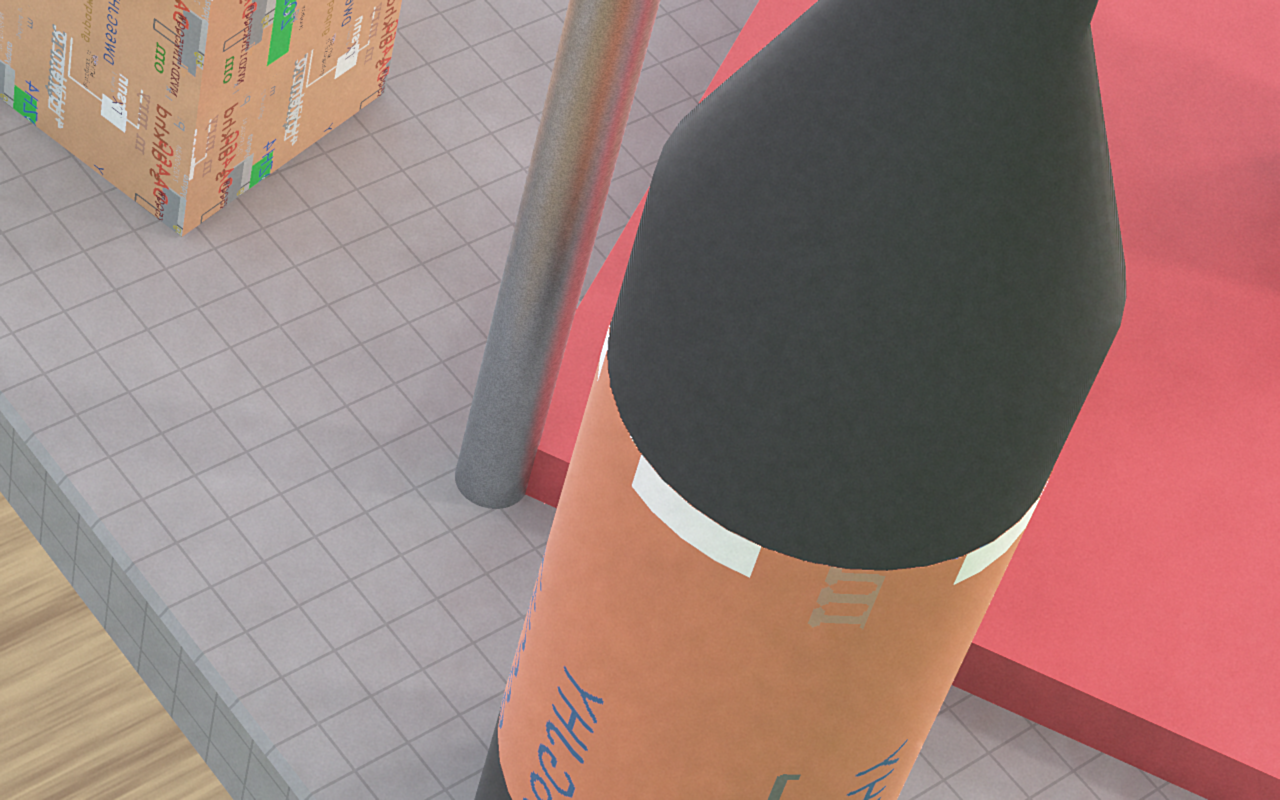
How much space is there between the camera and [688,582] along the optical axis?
50.4 centimetres

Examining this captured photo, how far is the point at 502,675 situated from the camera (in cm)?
64.9

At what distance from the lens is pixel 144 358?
0.684 m

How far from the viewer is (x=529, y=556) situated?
2.197 feet

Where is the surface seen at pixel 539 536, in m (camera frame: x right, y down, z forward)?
(-0.022, 0.029, 0.674)

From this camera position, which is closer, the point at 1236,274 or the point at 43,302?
the point at 43,302

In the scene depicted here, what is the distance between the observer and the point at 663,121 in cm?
76.2

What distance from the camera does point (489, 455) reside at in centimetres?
66.3

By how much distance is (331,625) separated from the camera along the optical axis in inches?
25.52

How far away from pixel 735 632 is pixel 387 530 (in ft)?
0.574

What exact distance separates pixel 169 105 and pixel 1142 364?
0.227 m

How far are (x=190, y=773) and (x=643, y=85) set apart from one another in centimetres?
77.1

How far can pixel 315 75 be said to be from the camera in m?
0.713

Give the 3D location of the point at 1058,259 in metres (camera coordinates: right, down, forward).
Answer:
(0.061, -0.021, 0.459)

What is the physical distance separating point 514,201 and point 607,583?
22.9cm

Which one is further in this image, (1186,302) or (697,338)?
(1186,302)

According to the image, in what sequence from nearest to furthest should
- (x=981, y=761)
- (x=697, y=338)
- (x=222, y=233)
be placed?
(x=697, y=338) → (x=981, y=761) → (x=222, y=233)

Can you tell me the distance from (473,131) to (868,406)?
30.2 centimetres

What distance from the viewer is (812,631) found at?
50.3cm

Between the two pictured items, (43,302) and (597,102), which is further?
(43,302)

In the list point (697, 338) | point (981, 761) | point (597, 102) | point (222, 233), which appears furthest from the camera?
point (222, 233)

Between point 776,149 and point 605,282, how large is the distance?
24.7cm

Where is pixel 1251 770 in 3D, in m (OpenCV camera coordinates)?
(0.127, 0.077, 0.652)
